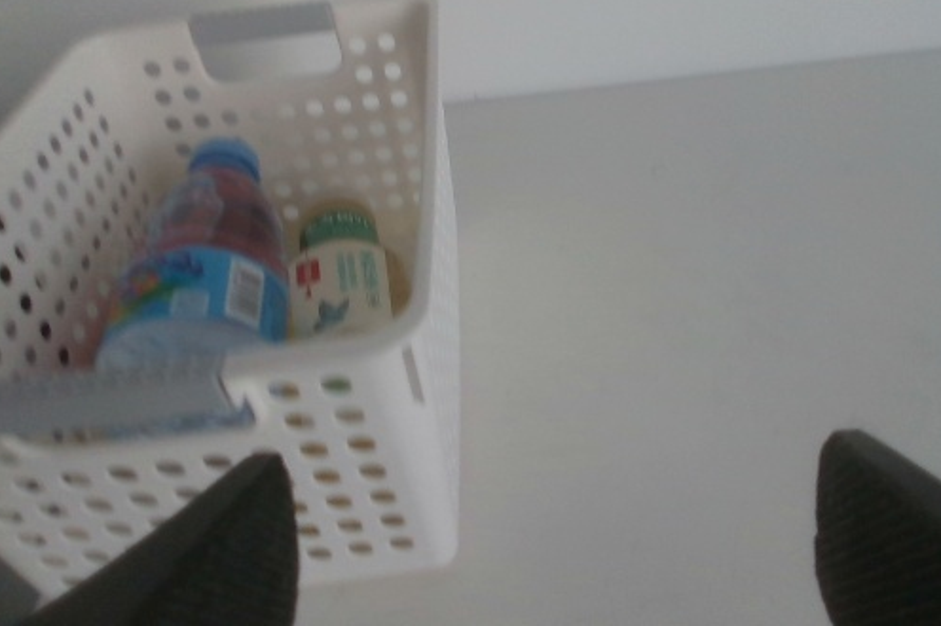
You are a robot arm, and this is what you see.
Distance from the end of the fingers to the pale-yellow drink bottle @ (342, 268), please. (Unit: cm)
Answer:
~28.8 centimeters
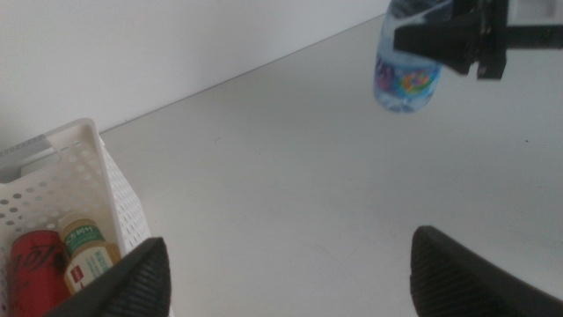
Distance from the end of the fingers to the green-white label @ (87, 255), please. (Unit: cm)
Answer:
~36.1 centimeters
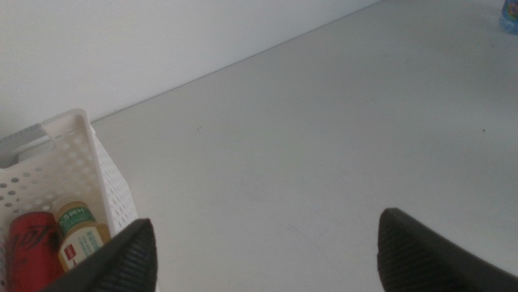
Distance from the end of the fingers to the pale-yellow bottle @ (80, 240), please. (Unit: cm)
Answer:
~35.8 centimeters
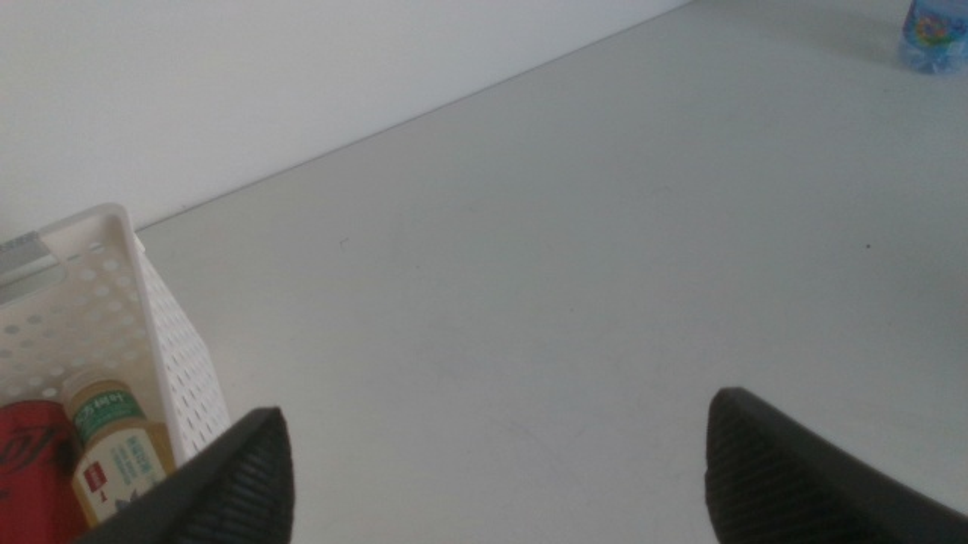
Distance from the end of the fingers to the dustbin @ (112, 287), please. (Unit: cm)
Answer:
~42.3 centimeters
